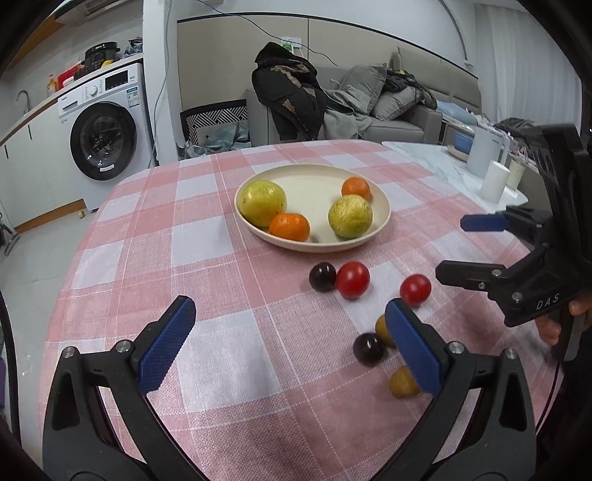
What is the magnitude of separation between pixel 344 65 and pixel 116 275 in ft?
9.065

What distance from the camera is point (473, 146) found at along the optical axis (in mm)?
771

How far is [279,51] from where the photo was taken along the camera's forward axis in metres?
1.126

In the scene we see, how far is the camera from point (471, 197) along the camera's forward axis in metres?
0.615

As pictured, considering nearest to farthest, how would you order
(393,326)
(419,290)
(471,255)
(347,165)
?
(393,326) → (419,290) → (471,255) → (347,165)

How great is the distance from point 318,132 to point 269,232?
46.31 inches

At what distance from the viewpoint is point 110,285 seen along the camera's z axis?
0.689ft

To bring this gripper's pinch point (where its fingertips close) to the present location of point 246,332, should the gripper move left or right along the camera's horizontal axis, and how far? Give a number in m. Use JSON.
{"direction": "left", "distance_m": 0.037}

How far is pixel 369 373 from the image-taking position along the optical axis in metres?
0.150

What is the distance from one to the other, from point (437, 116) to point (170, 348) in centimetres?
220.5

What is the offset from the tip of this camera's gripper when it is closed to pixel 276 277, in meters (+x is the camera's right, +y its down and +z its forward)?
(-0.012, 0.012, 0.104)

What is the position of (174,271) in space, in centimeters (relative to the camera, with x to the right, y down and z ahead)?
(-13.0, 4.5, 23.5)

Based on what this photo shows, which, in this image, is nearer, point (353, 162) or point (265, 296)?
point (265, 296)

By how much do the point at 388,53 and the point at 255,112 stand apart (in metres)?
2.087

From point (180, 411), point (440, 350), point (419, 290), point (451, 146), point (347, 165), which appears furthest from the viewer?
point (451, 146)

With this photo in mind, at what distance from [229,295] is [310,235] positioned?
0.404 feet

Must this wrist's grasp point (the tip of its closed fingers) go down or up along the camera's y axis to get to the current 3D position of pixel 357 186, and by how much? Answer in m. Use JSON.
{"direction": "up", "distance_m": 0.104}

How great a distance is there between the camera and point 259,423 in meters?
0.121

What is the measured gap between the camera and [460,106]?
7.678 ft

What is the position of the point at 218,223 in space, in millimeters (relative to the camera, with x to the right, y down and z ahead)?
(-98, -13, 308)

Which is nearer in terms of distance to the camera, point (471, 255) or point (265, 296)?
point (265, 296)

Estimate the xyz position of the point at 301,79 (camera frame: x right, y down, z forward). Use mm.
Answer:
(85, -1002, 1243)

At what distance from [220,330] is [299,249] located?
0.117 meters

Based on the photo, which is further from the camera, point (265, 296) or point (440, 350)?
point (265, 296)

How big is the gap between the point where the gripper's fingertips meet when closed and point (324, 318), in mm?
85

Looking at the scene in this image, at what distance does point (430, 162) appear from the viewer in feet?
2.816

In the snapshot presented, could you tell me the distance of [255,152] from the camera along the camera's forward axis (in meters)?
0.537
